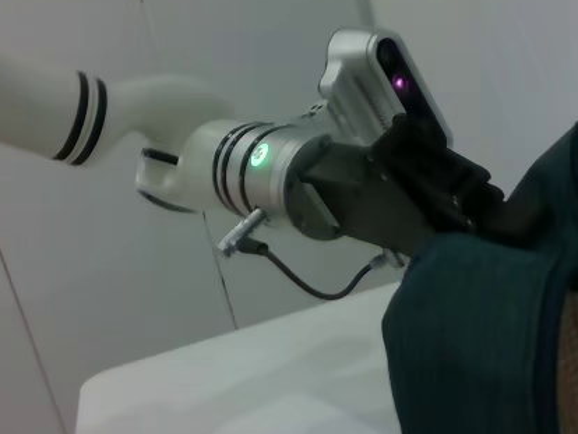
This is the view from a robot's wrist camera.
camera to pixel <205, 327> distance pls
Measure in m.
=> Approx. 1.571 meters.
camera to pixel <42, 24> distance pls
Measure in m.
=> Approx. 1.443 meters.
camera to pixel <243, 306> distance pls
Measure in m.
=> Approx. 1.569 meters.
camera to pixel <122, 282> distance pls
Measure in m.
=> Approx. 1.539 meters.
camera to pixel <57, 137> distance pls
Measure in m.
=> Approx. 0.483 meters.
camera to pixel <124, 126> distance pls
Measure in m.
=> Approx. 0.512 meters.
